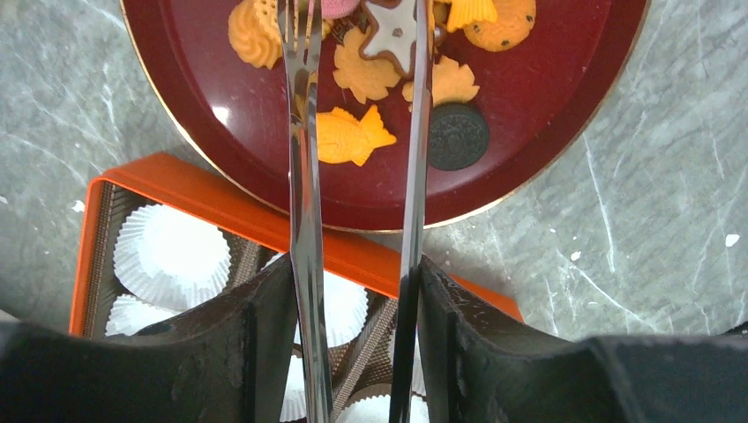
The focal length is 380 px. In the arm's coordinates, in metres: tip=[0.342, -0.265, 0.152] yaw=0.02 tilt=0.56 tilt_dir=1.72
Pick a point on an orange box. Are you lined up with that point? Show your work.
Orange box: pixel (172, 182)
Where the gripper would land: (379, 178)
Gap right in the picture ≈ -0.137 m
Gap up in the picture ≈ 0.001 m
Picture right, in the arm's axes = (cos(yaw), sin(yaw)) = (cos(0.02), sin(0.02)) = (1.000, 0.020)
Picture up, in the arm's axes = (-sin(yaw), cos(yaw)) = (-0.020, 1.000)
Move = gap right · picture right + gap up · picture up = -0.137 · (1.000, 0.020) + 0.001 · (-0.020, 1.000) = (-0.137, -0.002) m
Target = tip + move = (0.342, -0.265) + (-0.137, -0.002) = (0.205, -0.267) m
Length of the move = √((-0.137)² + (-0.002)²) = 0.137 m
Lined up (within 0.02 m)? 0.137 ≥ 0.02, so no
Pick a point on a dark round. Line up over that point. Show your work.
Dark round: pixel (458, 129)
Where the gripper would land: (379, 178)
Gap right in the picture ≈ 0.050 m
Gap up in the picture ≈ 0.039 m
Picture right, in the arm's axes = (cos(yaw), sin(yaw)) = (cos(0.02), sin(0.02)) = (1.000, 0.020)
Picture up, in the arm's axes = (-sin(yaw), cos(yaw)) = (-0.020, 1.000)
Move = gap right · picture right + gap up · picture up = 0.050 · (1.000, 0.020) + 0.039 · (-0.020, 1.000) = (0.049, 0.040) m
Target = tip + move = (0.342, -0.265) + (0.049, 0.040) = (0.391, -0.225) m
Length of the move = √(0.049² + 0.040²) = 0.063 m
Already lined up (within 0.02 m)? 0.063 ≥ 0.02, so no
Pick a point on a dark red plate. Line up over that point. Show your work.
Dark red plate: pixel (546, 79)
Where the gripper would land: (379, 178)
Gap right in the picture ≈ 0.105 m
Gap up in the picture ≈ 0.070 m
Picture right, in the arm's axes = (cos(yaw), sin(yaw)) = (cos(0.02), sin(0.02)) = (1.000, 0.020)
Picture up, in the arm's axes = (-sin(yaw), cos(yaw)) = (-0.020, 1.000)
Move = gap right · picture right + gap up · picture up = 0.105 · (1.000, 0.020) + 0.070 · (-0.020, 1.000) = (0.104, 0.072) m
Target = tip + move = (0.342, -0.265) + (0.104, 0.072) = (0.446, -0.193) m
Length of the move = √(0.104² + 0.072²) = 0.126 m
Already lined up (within 0.02 m)? 0.126 ≥ 0.02, so no
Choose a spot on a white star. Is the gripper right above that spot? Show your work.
White star: pixel (391, 40)
Where the gripper would land: (379, 178)
Gap right in the picture ≈ 0.007 m
Gap up in the picture ≈ 0.089 m
Picture right, in the arm's axes = (cos(yaw), sin(yaw)) = (cos(0.02), sin(0.02)) = (1.000, 0.020)
Picture up, in the arm's axes = (-sin(yaw), cos(yaw)) = (-0.020, 1.000)
Move = gap right · picture right + gap up · picture up = 0.007 · (1.000, 0.020) + 0.089 · (-0.020, 1.000) = (0.005, 0.089) m
Target = tip + move = (0.342, -0.265) + (0.005, 0.089) = (0.347, -0.176) m
Length of the move = √(0.005² + 0.089²) = 0.089 m
Lined up (within 0.02 m)? 0.089 ≥ 0.02, so no
